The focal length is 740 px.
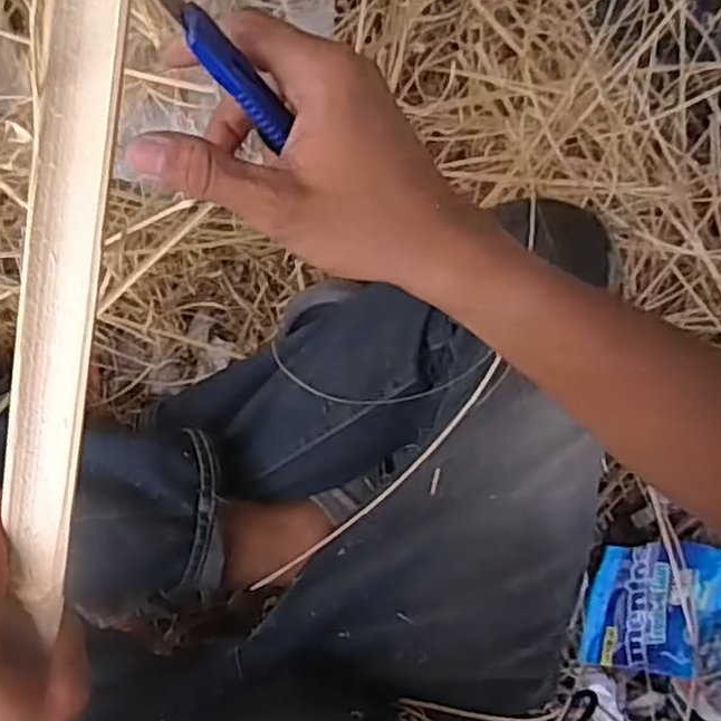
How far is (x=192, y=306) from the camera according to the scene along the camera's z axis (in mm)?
703

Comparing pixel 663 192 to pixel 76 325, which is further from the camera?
pixel 663 192

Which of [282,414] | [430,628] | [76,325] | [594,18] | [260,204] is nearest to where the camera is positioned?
[260,204]

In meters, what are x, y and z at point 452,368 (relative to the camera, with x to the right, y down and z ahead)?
(0.065, 0.008, 0.545)

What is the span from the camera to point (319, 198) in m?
0.309

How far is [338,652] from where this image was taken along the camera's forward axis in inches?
19.69

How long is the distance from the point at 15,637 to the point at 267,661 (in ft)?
0.683

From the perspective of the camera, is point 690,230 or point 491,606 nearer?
point 491,606

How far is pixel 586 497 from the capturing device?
0.517 metres

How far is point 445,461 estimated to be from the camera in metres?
0.513

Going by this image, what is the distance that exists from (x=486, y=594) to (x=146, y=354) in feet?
1.240

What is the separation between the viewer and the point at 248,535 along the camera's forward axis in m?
0.590

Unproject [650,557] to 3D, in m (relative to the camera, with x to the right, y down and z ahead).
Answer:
(0.295, 0.205, 0.774)

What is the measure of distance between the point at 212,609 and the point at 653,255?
54.7 cm

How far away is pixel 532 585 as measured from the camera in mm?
511

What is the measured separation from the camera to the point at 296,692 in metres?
0.425

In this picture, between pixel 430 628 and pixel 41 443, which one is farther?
pixel 430 628

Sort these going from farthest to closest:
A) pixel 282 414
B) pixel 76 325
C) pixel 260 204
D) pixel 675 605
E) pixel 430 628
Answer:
pixel 675 605, pixel 282 414, pixel 430 628, pixel 76 325, pixel 260 204

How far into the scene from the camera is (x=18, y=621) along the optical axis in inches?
14.06

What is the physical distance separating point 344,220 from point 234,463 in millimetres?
351

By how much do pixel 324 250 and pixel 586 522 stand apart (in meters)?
0.306

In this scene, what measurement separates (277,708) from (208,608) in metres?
0.322

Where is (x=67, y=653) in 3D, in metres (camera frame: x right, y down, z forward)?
(-0.156, 0.156, 0.364)
